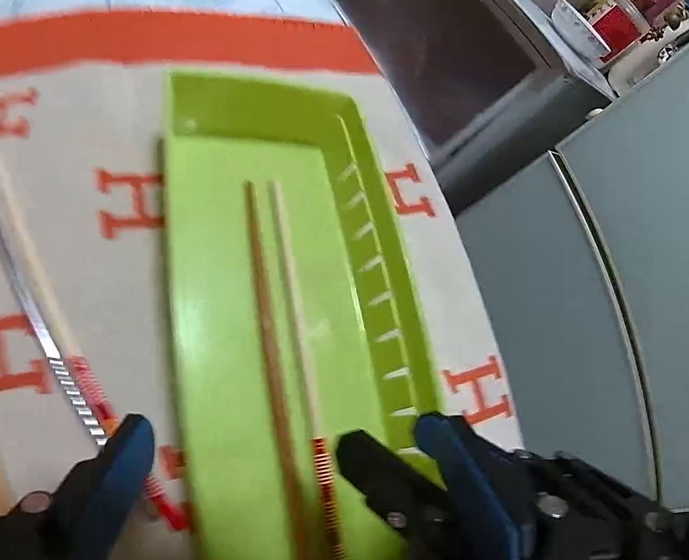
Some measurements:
* **greater camera distance (pixel x=66, y=113, pixel x=247, y=24):** Pixel x=247, y=24
* **greater camera distance (pixel x=193, y=68, pixel x=356, y=90):** Pixel x=356, y=90
* **greater camera distance (pixel x=286, y=89, pixel x=300, y=534):** Pixel x=286, y=89
* **distance camera to pixel x=585, y=442:** 52 cm
* **pixel x=585, y=442 to pixel x=300, y=534 dist:** 54 cm
